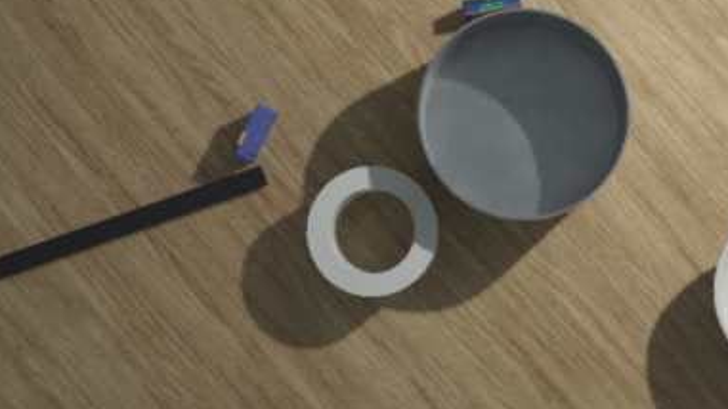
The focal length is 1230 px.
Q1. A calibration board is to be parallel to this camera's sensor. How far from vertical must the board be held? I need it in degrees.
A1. 84

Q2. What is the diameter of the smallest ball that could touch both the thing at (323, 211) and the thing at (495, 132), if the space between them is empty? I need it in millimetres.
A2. 18

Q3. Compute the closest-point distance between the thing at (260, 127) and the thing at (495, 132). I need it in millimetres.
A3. 134

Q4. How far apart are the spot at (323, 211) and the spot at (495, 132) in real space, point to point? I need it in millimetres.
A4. 174

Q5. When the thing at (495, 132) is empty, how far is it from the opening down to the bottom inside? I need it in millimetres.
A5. 76

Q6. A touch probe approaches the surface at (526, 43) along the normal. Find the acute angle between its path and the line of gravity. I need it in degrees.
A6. 0

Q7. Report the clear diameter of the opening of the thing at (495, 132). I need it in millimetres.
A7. 179

